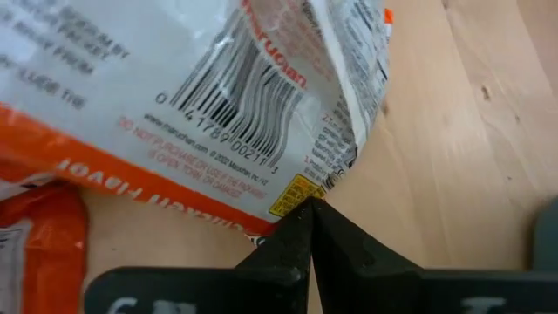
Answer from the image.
Input: camera distance: the point at (53, 112) less than the point at (387, 180)?
Output: yep
Input: Please report the distance between the lens and the point at (476, 249).
Output: About 11.3 centimetres.
Input: Give me the range from the camera to the point at (470, 69).
Output: Depth: 13.3 centimetres.
Input: the depth at the point at (146, 212)?
Output: 10.2 centimetres, roughly.
Input: the depth at the point at (376, 181)?
Output: Looks like 11.4 centimetres.
